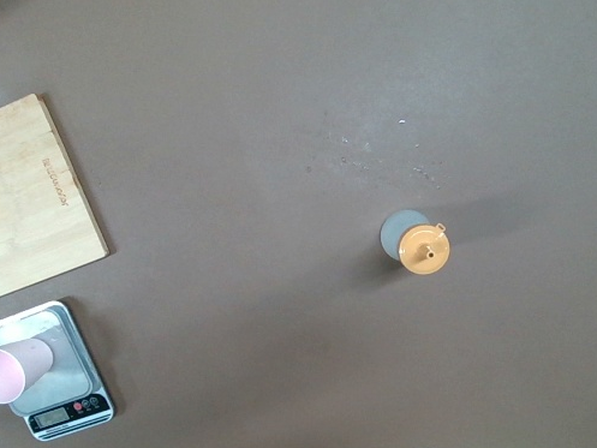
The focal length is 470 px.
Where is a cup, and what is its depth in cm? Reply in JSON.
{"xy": [4, 370], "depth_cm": 60.2}
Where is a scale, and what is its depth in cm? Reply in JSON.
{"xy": [67, 402], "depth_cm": 71.6}
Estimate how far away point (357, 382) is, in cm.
69.7
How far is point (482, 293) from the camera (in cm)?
65.4
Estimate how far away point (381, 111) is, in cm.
61.6
